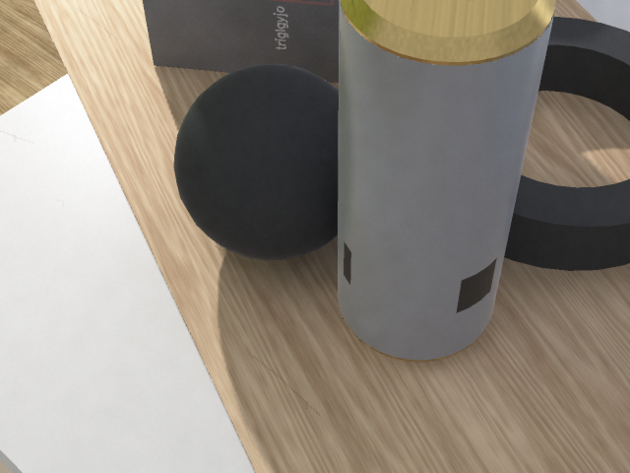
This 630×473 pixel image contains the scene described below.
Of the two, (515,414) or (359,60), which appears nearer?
(359,60)

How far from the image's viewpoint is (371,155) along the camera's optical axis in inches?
10.52

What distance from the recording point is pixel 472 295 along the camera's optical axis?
309mm

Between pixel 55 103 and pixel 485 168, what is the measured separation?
219 millimetres

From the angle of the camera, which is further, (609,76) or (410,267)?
(609,76)

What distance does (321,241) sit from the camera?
0.338 m

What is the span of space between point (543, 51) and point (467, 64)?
0.086ft

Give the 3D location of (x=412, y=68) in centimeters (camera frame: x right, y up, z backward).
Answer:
(2.3, 3.9, -23.7)

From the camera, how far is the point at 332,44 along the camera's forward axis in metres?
0.407

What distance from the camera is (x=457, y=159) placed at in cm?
25.8

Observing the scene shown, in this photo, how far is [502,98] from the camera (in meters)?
0.247

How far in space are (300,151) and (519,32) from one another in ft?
0.319

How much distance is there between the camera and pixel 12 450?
318 millimetres

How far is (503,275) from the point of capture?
0.358 m

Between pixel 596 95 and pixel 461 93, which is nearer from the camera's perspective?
pixel 461 93

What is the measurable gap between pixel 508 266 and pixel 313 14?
0.410ft

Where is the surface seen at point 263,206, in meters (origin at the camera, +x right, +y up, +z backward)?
(-0.016, 0.009, -0.319)

